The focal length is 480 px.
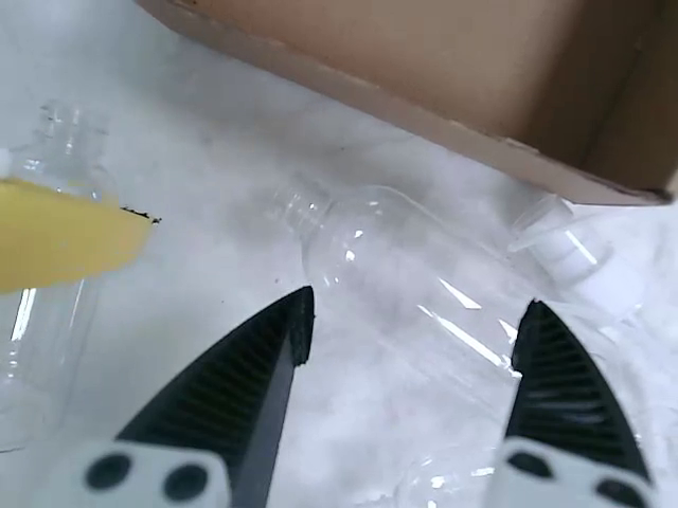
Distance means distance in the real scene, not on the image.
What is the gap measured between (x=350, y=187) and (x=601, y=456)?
5.10 inches

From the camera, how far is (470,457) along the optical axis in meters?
0.189

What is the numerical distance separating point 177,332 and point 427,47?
14.8 centimetres

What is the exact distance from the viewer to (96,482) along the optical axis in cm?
7.0

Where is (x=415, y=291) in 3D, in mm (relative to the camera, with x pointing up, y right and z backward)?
(-15, 27, -187)

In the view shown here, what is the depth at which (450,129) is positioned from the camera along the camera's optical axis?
139 mm

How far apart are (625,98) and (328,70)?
4.29 inches

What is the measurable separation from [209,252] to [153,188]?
0.112 feet

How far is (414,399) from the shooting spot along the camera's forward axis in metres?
0.189

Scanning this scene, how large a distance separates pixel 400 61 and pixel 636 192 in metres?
0.100

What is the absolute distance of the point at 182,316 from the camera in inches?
7.55

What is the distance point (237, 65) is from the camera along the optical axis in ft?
0.614

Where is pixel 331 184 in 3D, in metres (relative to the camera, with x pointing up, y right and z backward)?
(0.027, -0.007, -0.187)

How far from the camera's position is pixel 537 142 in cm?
17.9

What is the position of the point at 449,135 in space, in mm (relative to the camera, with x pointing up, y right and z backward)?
(38, 32, -151)

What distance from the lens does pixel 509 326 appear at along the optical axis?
18.6cm

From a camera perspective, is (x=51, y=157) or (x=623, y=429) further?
(x=51, y=157)

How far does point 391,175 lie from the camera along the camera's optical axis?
186mm

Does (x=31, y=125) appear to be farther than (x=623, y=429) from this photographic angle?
Yes

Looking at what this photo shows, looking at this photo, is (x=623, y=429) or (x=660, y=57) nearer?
(x=623, y=429)

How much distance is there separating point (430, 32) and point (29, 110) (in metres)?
0.164
